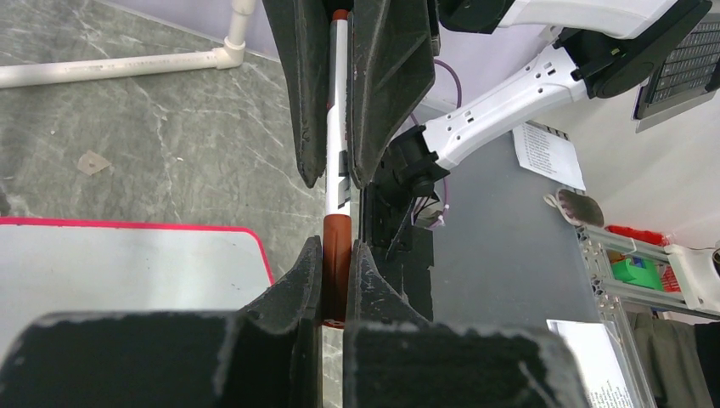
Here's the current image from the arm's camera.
How much larger is the depth of the surface at column 638, row 186 than that of the surface at column 230, row 189? A rough figure will do. Tell me briefly. About 914 millimeters further away.
What's farther from the viewpoint: the whiteboard at column 126, row 263 or the surface at column 368, row 263? Answer in a sentence. The whiteboard at column 126, row 263 is more distant.
What's the camera depth reading for the white barrel at column 338, row 127? A rough figure will do. Tell me briefly. About 147 millimeters from the camera.
Between the white barrel at column 338, row 127 and the whiteboard at column 126, row 263, what's the distance? A rough figure will do. Answer in a sentence. I get 278 millimeters.
I'd like to know the distance between the surface at column 607, row 123 and the surface at column 438, row 133. A rough figure will do. Tell me briefly. Somewhere around 975 millimeters.
